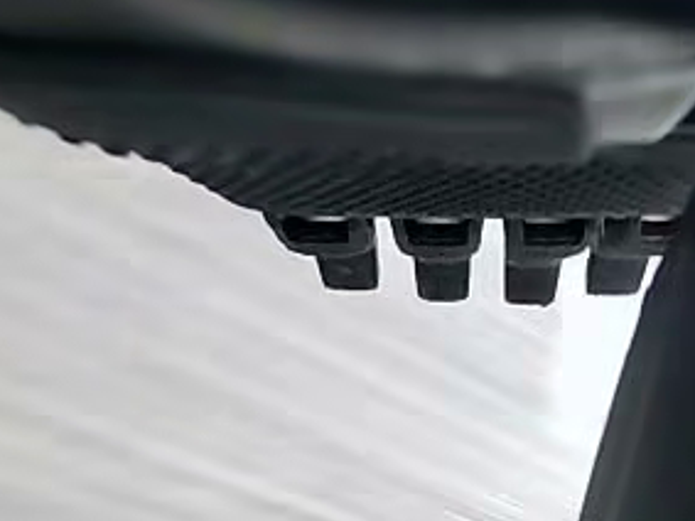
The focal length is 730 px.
(1) depth from camera for the spot at <639, 170>
(1) 20.4 cm
(2) 5.6 cm
(3) 10.7 cm
(4) 3.0 cm
Solution: (2)
(2) What distance is there between the spot at <504, 143> and the spot at <293, 97>?
(1) 5.3 cm
(2) 1.4 cm
(3) 2.8 cm
Solution: (2)
(3) How far off is the spot at <212, 175> from whoever took this picture?
(1) 6.7 cm
(2) 3.6 cm
Solution: (1)
